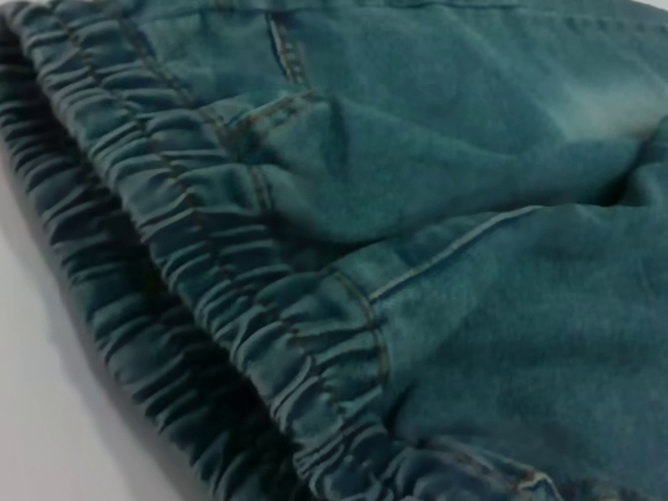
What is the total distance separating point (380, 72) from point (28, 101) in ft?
0.496

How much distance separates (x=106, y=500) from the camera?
0.643ft

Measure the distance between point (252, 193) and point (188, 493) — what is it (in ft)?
0.290

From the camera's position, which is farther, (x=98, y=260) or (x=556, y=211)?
(x=556, y=211)

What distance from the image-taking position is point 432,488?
0.690 feet

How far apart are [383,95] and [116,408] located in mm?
180

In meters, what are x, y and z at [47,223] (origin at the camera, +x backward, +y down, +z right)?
(-0.231, -0.008, -0.082)

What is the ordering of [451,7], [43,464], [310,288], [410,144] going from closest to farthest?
[43,464] < [310,288] < [410,144] < [451,7]

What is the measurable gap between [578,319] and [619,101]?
18.5cm

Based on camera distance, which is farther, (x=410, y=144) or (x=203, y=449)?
(x=410, y=144)

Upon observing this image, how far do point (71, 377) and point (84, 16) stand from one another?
11.8 cm

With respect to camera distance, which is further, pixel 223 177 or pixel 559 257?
pixel 559 257

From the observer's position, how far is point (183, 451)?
8.22 inches

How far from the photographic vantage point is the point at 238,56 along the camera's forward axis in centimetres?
30.0

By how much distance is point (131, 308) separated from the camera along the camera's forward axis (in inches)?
8.84

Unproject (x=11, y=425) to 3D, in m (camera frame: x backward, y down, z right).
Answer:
(-0.196, 0.042, -0.078)

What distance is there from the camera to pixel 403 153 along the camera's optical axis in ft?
0.925

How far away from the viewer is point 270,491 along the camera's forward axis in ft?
0.692

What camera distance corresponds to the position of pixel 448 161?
0.290 m

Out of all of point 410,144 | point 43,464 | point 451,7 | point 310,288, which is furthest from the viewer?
point 451,7

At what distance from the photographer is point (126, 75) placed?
255mm

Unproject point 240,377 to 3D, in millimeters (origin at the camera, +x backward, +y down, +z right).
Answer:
(-226, 35, -26)

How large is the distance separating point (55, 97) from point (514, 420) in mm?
171
